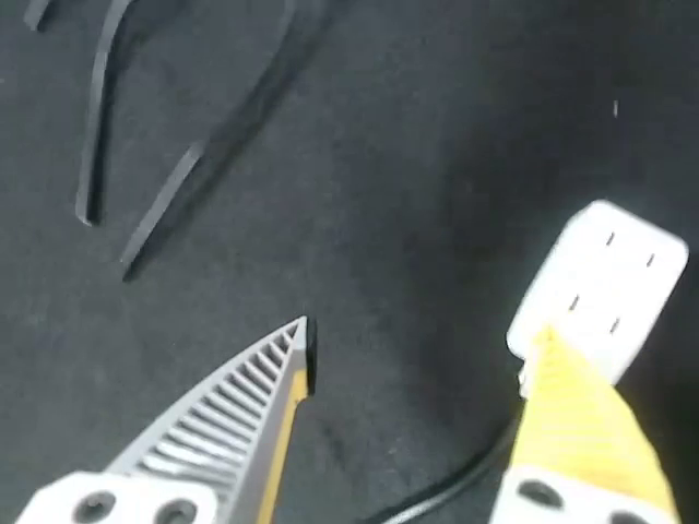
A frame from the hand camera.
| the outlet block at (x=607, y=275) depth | 13.0 centimeters |
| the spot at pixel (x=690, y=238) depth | 15.2 centimeters |
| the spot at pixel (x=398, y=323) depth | 16.8 centimeters |
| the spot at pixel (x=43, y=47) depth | 20.7 centimeters |
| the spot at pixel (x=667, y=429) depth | 14.9 centimeters |
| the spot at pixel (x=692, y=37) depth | 15.7 centimeters |
